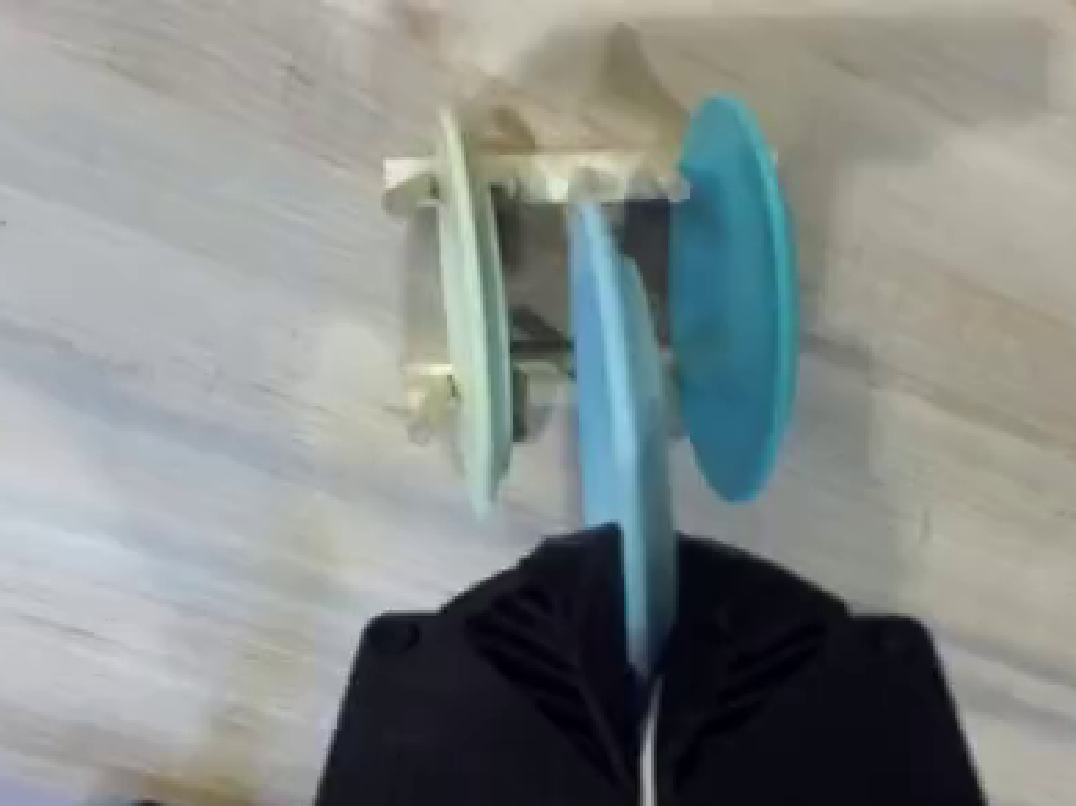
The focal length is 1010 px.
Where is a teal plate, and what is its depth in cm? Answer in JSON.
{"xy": [726, 291], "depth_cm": 28.0}
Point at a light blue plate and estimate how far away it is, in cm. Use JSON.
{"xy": [622, 415], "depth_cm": 16.9}
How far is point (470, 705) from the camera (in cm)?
15.4
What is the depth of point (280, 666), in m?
0.399
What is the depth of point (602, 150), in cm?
33.2
